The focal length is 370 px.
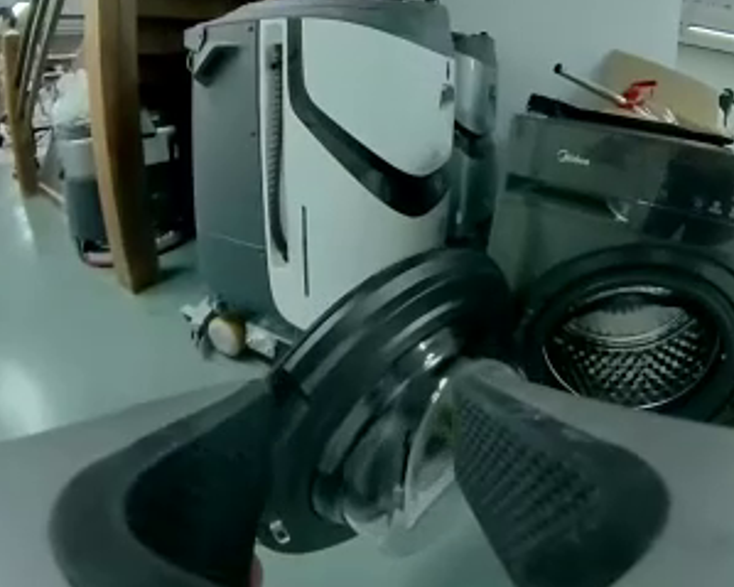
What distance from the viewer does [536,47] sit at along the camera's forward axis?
1.541 metres

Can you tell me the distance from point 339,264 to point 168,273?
1214mm

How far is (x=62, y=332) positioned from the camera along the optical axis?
1.367 m

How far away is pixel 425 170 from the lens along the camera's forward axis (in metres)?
0.846

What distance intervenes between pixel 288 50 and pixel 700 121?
1870 millimetres

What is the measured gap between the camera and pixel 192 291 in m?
1.634

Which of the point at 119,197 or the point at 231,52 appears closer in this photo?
the point at 231,52

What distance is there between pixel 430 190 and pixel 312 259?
34.7cm

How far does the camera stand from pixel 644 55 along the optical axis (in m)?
1.379

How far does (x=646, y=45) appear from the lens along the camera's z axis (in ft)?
4.416

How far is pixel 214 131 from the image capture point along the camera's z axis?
0.904 meters

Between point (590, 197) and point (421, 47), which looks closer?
point (590, 197)

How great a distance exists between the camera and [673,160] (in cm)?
41.6

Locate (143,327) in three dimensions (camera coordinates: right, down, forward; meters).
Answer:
(-0.917, 0.176, 1.439)

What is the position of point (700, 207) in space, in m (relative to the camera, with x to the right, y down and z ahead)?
(0.485, -0.097, 0.425)

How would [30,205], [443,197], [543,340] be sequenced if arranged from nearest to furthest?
[543,340] → [443,197] → [30,205]

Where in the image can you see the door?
[376, 386]

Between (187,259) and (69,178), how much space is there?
0.727 meters
